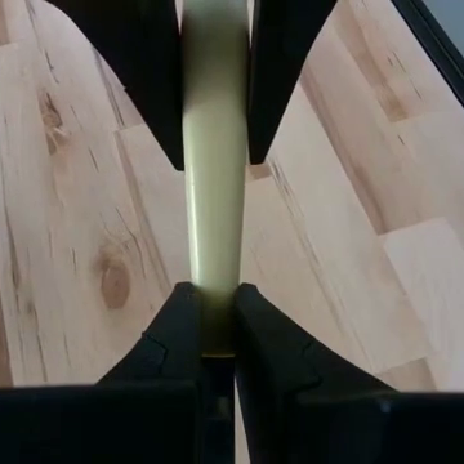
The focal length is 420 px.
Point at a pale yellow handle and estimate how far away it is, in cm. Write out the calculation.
Location: (214, 21)
Edges: (186, 177), (244, 177)
Apparent size = 244 - 186 = 58 px
True size ≈ 1.4 cm
Distance from the camera = focal length · true size / apparent size = 420 · 1.4 / 58 = 10.1 cm
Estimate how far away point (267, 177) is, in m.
0.261
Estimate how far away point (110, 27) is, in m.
0.087
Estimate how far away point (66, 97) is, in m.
0.289
